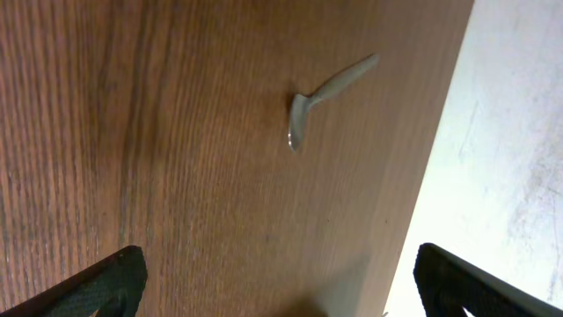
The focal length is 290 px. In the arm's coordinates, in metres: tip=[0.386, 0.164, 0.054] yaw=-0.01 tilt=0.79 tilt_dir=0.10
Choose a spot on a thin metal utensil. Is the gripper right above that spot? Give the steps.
Thin metal utensil: at (302, 106)
Spot straight below the gripper: (182, 190)
Error right in the picture ~ 0.085 m
Error up in the picture ~ 0.031 m
Picture right, in the arm's axes = (cos(yaw), sin(yaw)) = (cos(-0.01), sin(-0.01)) = (1.000, -0.010)
Picture up, in the arm's axes = (-sin(yaw), cos(yaw)) = (0.010, 1.000)
Move = error right * picture right + error up * picture up = 0.085 * (1.000, -0.010) + 0.031 * (0.010, 1.000) = (0.085, 0.030) m
Target = tip + move = (0.386, 0.164) + (0.085, 0.030) = (0.471, 0.194) m
Distance to move = sqrt(0.085**2 + 0.030**2) = 0.090 m
Lined up (within 0.02 m)? 0.090 >= 0.02, so no
